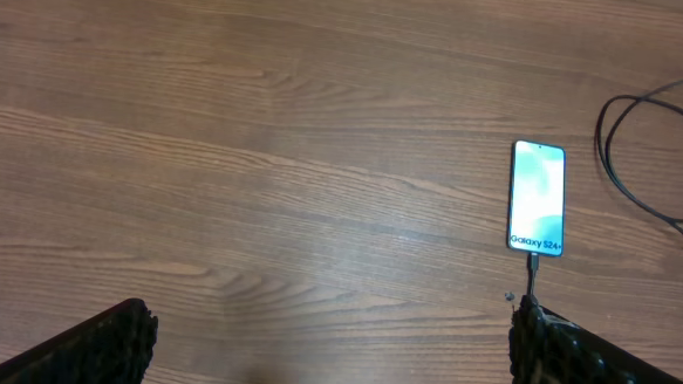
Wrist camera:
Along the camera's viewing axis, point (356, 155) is 52.8 centimetres out.
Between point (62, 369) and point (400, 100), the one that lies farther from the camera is point (400, 100).
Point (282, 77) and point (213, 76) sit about 9.8 centimetres from each other.
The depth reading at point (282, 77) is 54.6 centimetres.
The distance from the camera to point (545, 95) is 58.0 centimetres.
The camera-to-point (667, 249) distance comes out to 53.8 centimetres.
